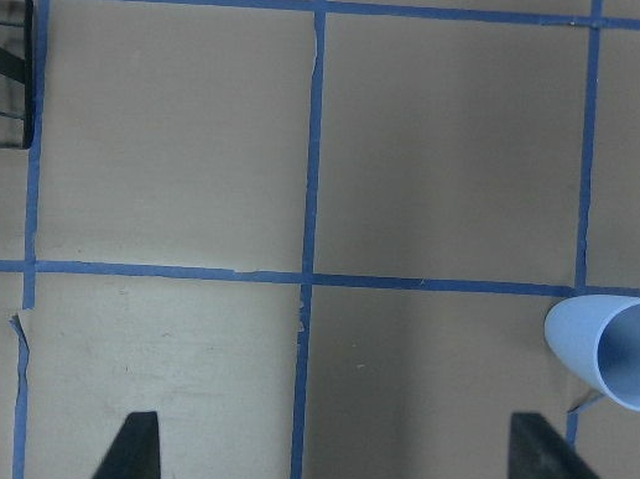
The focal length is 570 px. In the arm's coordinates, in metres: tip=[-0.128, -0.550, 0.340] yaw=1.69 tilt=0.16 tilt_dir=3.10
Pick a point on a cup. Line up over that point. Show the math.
Cup: at (617, 342)
Going straight down, the gripper lands at: (294, 302)
Offset right in the picture ≈ 0.275 m
Offset up in the picture ≈ -0.038 m
Picture right, in the arm's axes = (cos(yaw), sin(yaw)) = (cos(1.69), sin(1.69)) = (-0.119, 0.993)
Picture up, in the arm's axes = (-sin(yaw), cos(yaw)) = (-0.993, -0.119)
Move = offset right × picture right + offset up × picture up = 0.275 × (-0.119, 0.993) + (-0.038) × (-0.993, -0.119) = (0.005, 0.278) m
Target = tip + move = (-0.128, -0.550) + (0.005, 0.278) = (-0.123, -0.272) m
Distance to move = √(0.005² + 0.278²) = 0.278 m
Lined up before moving (within 0.02 m)? 0.278 ≥ 0.02, so no
